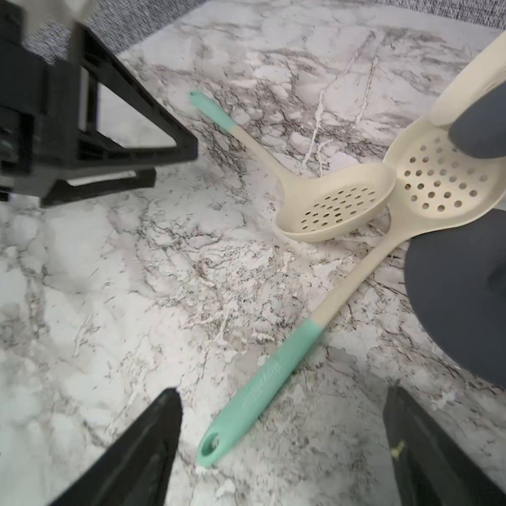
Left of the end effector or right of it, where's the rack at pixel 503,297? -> right
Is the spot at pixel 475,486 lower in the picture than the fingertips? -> yes
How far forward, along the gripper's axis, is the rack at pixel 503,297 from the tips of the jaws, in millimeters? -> roughly 116 mm
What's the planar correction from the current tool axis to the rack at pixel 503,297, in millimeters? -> 166 mm to the right, 42 mm down
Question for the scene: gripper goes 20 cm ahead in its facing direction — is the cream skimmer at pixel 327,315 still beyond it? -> no
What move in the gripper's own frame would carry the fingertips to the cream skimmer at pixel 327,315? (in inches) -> 1.2 in to the right, 1.9 in down, 4.1 in forward
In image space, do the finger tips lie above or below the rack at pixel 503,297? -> below
